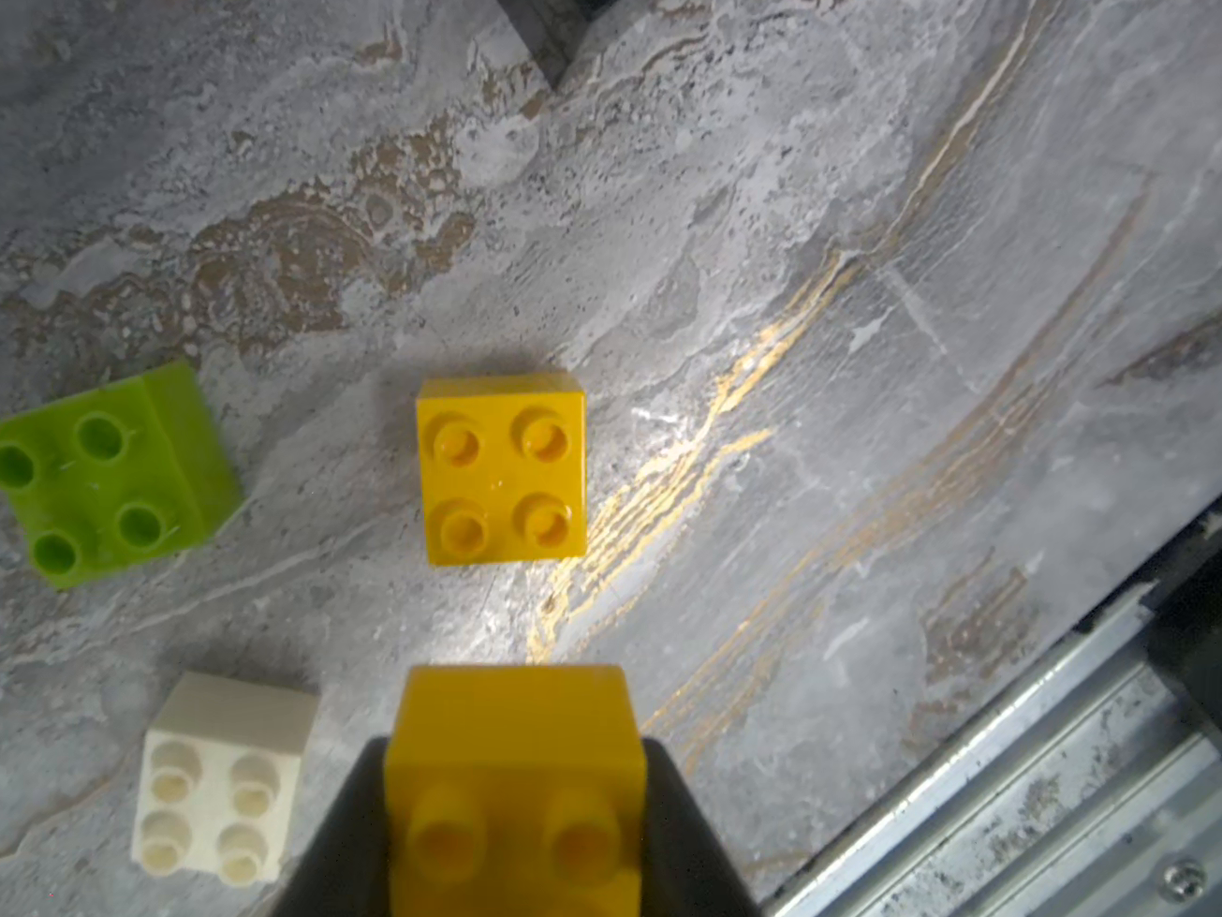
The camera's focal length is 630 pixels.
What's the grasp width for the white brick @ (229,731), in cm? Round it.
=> Something like 3 cm.
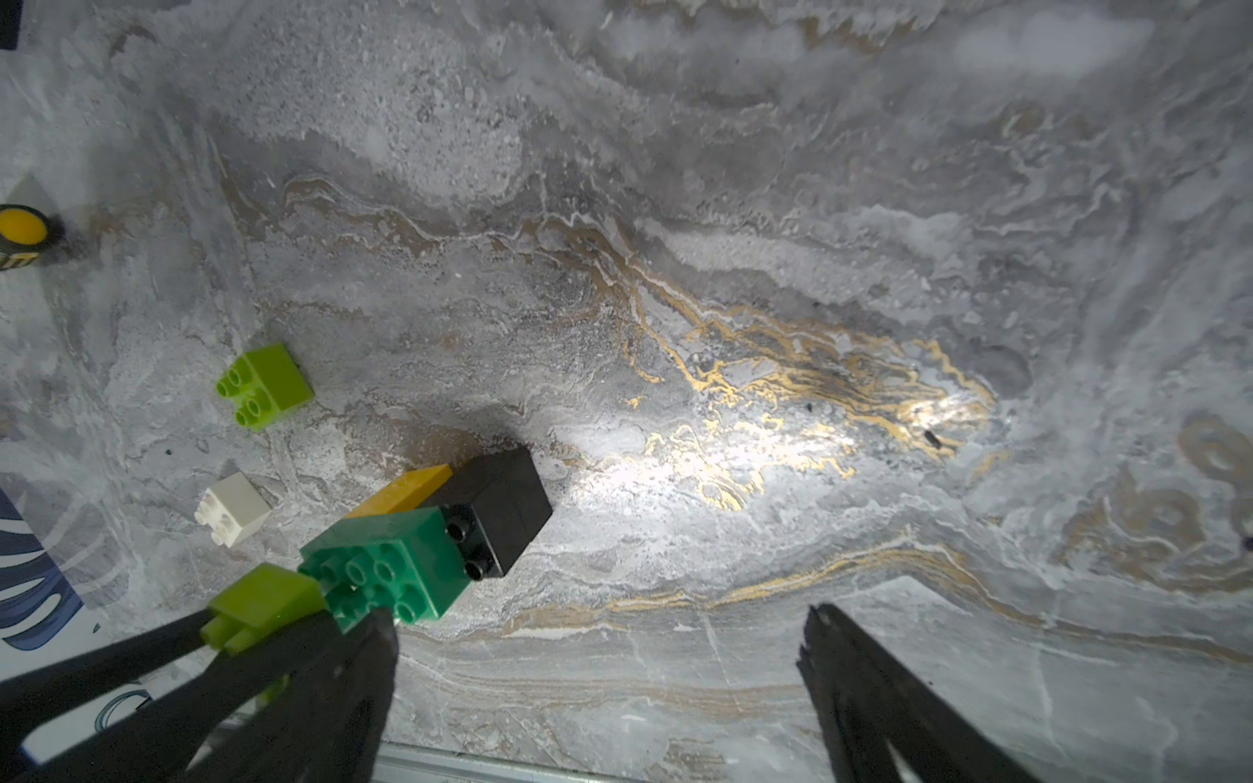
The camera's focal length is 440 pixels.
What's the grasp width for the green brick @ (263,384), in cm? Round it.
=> Something like 3 cm.
